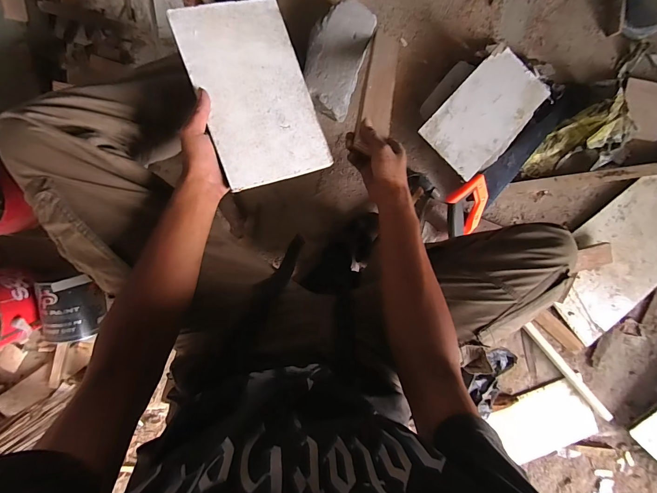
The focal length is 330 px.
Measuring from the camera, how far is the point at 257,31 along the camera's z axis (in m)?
0.46

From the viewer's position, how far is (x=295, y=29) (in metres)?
0.71

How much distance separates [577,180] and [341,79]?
0.60 meters

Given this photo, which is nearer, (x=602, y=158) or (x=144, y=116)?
(x=144, y=116)

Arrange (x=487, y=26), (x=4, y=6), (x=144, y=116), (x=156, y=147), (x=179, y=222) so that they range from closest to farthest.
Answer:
(x=179, y=222) < (x=144, y=116) < (x=156, y=147) < (x=4, y=6) < (x=487, y=26)

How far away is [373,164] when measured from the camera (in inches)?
19.44

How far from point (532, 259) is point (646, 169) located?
54.8 centimetres

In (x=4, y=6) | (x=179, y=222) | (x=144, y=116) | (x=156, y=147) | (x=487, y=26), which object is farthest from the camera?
(x=487, y=26)

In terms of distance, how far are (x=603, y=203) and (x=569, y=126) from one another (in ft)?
0.69

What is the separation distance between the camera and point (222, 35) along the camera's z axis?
0.44 metres

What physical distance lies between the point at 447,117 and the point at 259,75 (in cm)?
40.9

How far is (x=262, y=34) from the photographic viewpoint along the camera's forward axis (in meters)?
0.46

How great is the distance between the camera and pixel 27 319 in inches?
25.77

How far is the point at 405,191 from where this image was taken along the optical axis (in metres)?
0.48

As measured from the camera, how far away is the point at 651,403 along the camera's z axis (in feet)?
2.87

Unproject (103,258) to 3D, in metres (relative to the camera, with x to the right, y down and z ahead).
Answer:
(-0.278, 0.015, 0.411)

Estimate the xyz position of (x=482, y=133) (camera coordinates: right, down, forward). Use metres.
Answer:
(0.321, -0.236, 0.692)

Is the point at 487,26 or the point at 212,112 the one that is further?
the point at 487,26

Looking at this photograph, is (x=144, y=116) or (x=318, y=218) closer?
(x=144, y=116)

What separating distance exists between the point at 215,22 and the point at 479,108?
1.713 feet

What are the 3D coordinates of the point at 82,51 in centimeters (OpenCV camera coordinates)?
(-49.3, -39.1, 66.6)

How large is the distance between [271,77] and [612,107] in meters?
0.74

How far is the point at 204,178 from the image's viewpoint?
42.4cm
